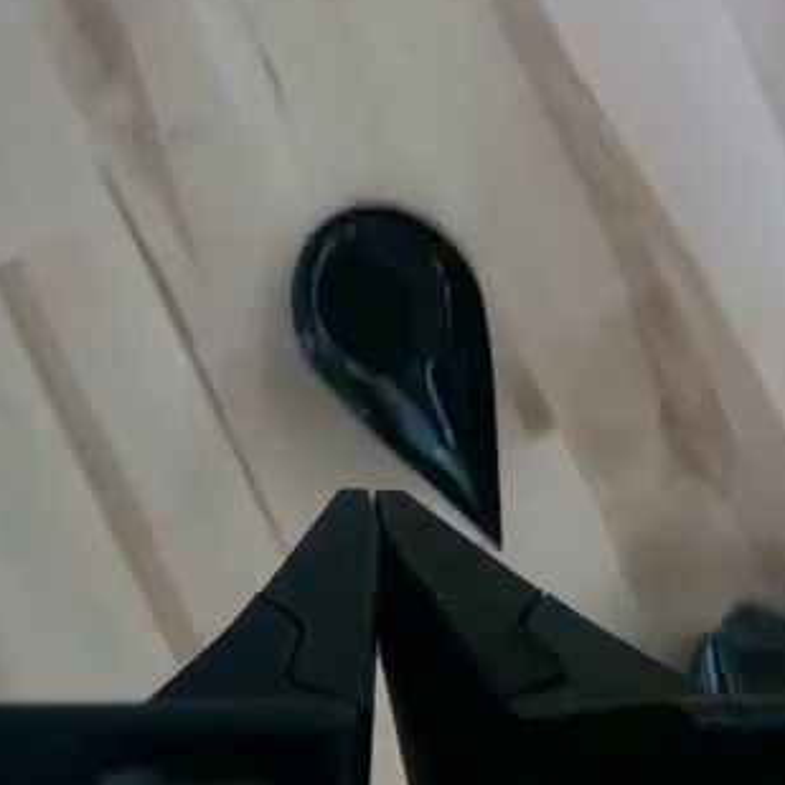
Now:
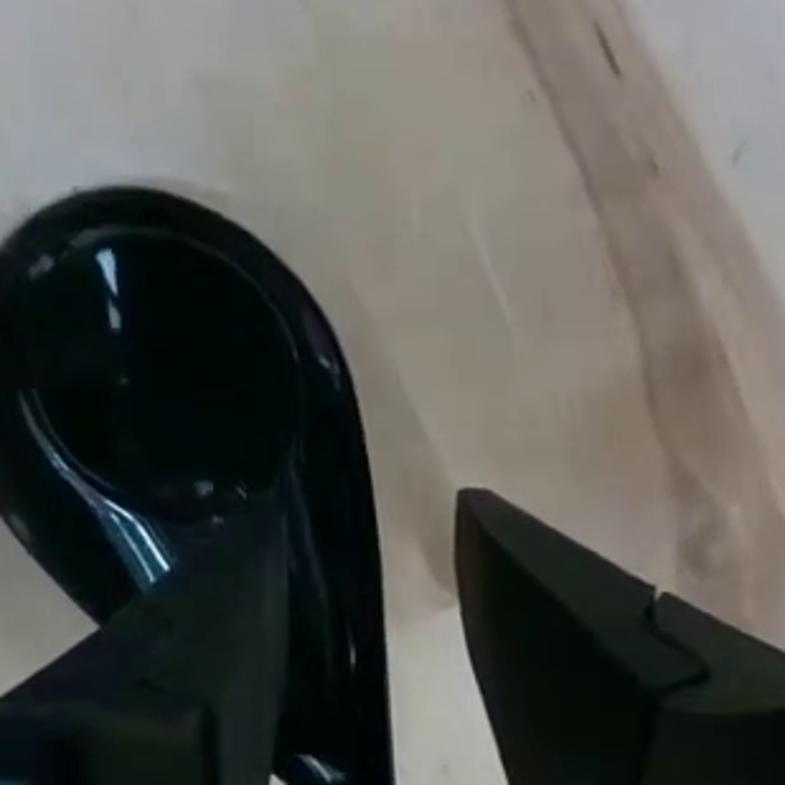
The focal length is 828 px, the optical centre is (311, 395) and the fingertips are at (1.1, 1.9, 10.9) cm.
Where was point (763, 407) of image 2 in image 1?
[696, 325]
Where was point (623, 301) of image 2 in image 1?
[618, 270]
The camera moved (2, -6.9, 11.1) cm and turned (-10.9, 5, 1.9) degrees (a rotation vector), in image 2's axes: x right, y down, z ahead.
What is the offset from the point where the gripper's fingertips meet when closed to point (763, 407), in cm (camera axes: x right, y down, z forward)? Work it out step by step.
In image 1: (696, 325)
Lens distortion: small
Without the rotation = (696, 325) rotated by (10.9, -5, -1.9) degrees = (618, 156)
Disparity in y = 156 - 407 = -251 px
Pixels from centre = 156 - 395 = -239 px
Depth = (focal length · move down - pixels from centre · move ahead) / disparity = (828 · (-6.9) - (-239) · 11.1) / (-251) = (-5713.2 - (-2652.9)) / (-251) = -3060.3 / (-251) = 12.2 cm
Right of the camera = (x - centre x) · depth / focal length = (763 - 311) · 12.2 / 828 = 6.7 cm
Down from the camera = (y - centre y) · depth / focal length = (407 - 395) · 12.2 / 828 = 0.2 cm
From the fingertips = (right, down, depth) - fingertips = (6.7, 0.2, 12.2) - (1.1, 1.9, 10.9) = (5.6, -1.7, 1.3) cm
Would the fingertips close on that exact spot? no
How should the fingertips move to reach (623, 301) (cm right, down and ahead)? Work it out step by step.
In image 1: (618, 270)
Lens distortion: small
Without the rotation = (618, 270) rotated by (10.9, -5, -1.9) degrees = (544, 99)
Disparity in y = 99 - 301 = -202 px
Pixels from centre = 99 - 395 = -296 px
Depth = (focal length · move down - pixels from centre · move ahead) / disparity = (828 · (-6.9) - (-296) · 11.1) / (-202) = (-5713.2 - (-3285.6)) / (-202) = -2427.6 / (-202) = 12.0 cm
Right of the camera = (x - centre x) · depth / focal length = (623 - 311) · 12.0 / 828 = 4.5 cm
Down from the camera = (y - centre y) · depth / focal length = (301 - 395) · 12.0 / 828 = -1.4 cm
From the fingertips = (right, down, depth) - fingertips = (4.5, -1.4, 12.0) - (1.1, 1.9, 10.9) = (3.4, -3.3, 1.1) cm
Would the fingertips close on that exact spot? no
